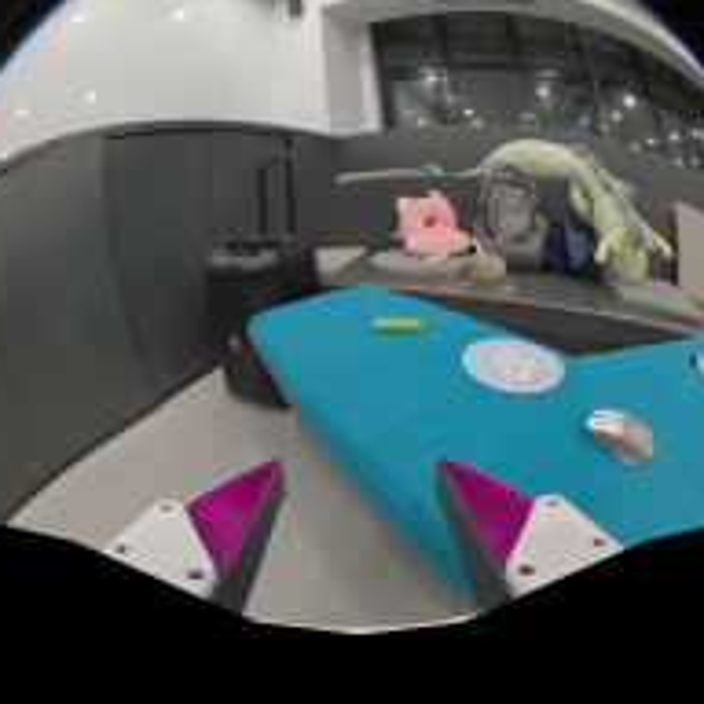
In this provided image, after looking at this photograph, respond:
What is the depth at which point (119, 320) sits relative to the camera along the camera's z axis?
96.1 cm

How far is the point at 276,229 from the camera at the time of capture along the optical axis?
167.9cm

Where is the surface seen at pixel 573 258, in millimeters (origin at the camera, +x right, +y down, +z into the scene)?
(869, -362, 997)

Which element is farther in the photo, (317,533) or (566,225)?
(566,225)

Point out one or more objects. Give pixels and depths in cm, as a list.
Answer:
- teal worktop [427, 394]: 49.6 cm
- mouse [617, 434]: 29.3 cm
- round white disc [511, 364]: 53.8 cm

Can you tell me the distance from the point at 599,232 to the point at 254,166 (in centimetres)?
159.5

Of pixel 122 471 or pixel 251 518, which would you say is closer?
pixel 251 518

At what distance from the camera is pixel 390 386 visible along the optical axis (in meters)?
0.526

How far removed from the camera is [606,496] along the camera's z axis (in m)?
0.252

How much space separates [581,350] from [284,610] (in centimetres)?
106.8

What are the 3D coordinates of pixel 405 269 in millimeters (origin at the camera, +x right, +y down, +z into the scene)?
(197, -306, 1155)

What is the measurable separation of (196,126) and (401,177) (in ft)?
3.312

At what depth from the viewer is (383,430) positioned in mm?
431

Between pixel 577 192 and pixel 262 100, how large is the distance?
7.941 feet

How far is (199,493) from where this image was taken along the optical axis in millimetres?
807

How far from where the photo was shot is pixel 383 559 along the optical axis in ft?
2.115

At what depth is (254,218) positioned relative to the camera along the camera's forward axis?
1.490 m

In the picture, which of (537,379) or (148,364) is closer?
(537,379)
